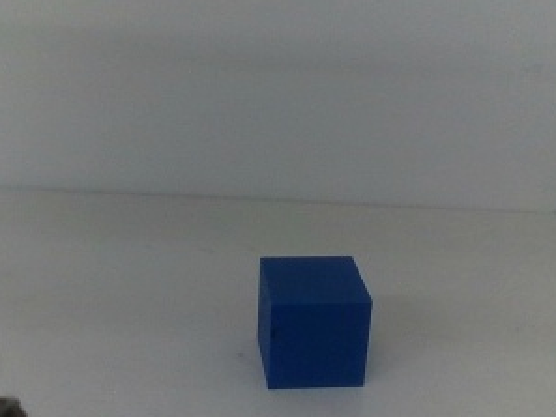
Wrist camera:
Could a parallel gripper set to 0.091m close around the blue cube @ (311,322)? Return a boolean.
true
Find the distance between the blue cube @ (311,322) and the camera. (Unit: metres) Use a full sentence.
The picture puts the blue cube @ (311,322) at a depth of 0.415m.
